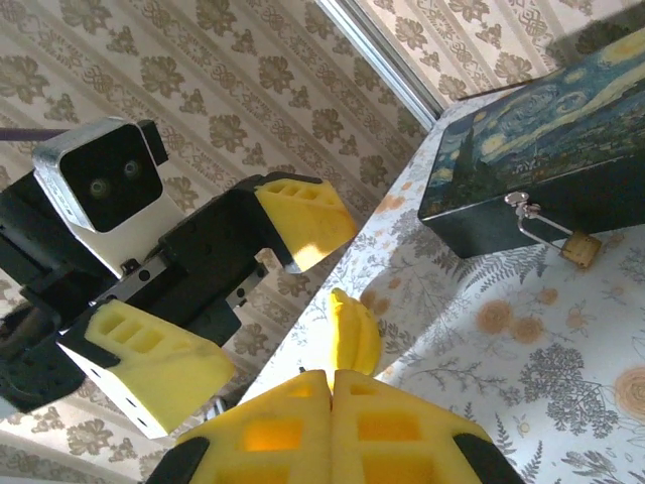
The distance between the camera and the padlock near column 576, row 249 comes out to 366 mm.
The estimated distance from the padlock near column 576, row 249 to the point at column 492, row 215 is 85 mm.
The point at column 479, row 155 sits 454 mm from the camera.
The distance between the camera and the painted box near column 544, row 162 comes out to 368 mm.
